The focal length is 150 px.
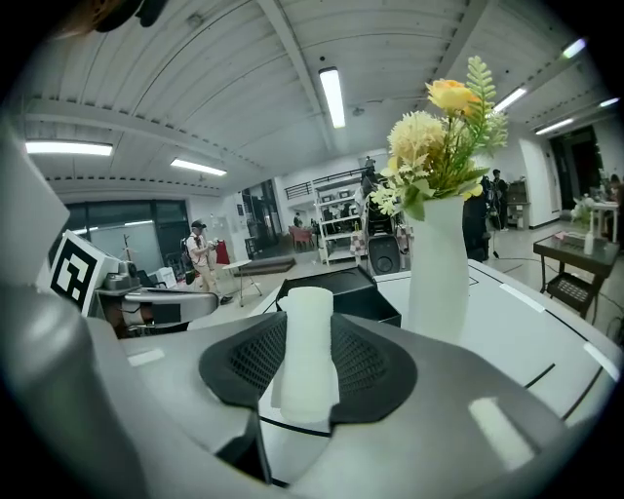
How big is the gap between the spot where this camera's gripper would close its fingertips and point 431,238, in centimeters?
15.6

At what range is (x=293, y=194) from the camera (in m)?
4.400

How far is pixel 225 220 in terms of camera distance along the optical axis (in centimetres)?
420.6

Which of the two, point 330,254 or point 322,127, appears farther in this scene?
point 330,254

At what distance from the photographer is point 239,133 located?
2074mm

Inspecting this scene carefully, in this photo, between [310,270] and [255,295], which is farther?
[310,270]

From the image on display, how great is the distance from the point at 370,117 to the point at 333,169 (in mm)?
1948

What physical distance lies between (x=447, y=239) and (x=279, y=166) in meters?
4.482

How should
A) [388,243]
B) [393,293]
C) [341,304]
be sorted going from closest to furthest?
[341,304], [393,293], [388,243]

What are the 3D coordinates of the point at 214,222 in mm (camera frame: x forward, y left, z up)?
(3752, 2787, 632)

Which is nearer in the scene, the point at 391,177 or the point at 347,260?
the point at 391,177

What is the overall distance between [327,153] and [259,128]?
1984 mm

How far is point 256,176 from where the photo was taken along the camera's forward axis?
407.7cm

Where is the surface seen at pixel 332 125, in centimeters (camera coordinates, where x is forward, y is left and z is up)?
(241.5, -43.1, 236.1)

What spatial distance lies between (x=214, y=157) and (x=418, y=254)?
3.679 m

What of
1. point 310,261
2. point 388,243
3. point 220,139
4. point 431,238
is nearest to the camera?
point 431,238

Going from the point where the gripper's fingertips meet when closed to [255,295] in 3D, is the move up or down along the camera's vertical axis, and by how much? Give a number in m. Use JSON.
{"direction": "down", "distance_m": 0.895}

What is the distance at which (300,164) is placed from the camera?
374.8 centimetres

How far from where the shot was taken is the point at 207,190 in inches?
154.98

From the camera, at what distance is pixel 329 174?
417.9 centimetres

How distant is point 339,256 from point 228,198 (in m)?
4.269

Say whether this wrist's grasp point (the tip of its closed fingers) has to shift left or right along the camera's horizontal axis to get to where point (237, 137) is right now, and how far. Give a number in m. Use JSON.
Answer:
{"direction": "left", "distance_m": 1.350}

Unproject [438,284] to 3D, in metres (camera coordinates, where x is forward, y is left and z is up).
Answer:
(0.138, -0.150, -0.047)

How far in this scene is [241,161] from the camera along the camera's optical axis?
2.998 m

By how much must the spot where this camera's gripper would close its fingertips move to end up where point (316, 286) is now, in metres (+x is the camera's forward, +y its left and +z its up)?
(0.282, -0.021, -0.059)

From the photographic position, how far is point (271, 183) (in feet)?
14.475

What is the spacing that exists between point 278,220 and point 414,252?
15.551 ft
